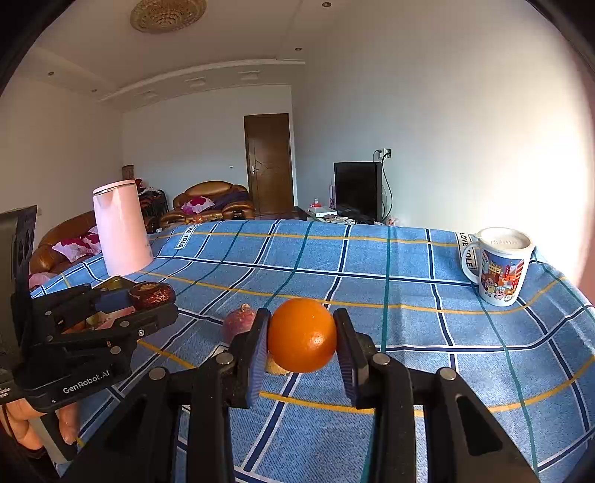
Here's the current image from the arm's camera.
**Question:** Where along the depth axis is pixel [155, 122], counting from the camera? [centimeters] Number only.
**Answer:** 317.6

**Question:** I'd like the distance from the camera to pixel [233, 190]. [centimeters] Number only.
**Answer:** 372.5

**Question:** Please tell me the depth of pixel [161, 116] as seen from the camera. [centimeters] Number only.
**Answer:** 317.6

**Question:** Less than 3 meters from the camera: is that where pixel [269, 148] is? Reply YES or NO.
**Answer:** NO.

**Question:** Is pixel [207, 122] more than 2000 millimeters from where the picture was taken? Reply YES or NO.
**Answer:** YES.

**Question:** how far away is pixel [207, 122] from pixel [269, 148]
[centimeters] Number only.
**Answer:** 135.2

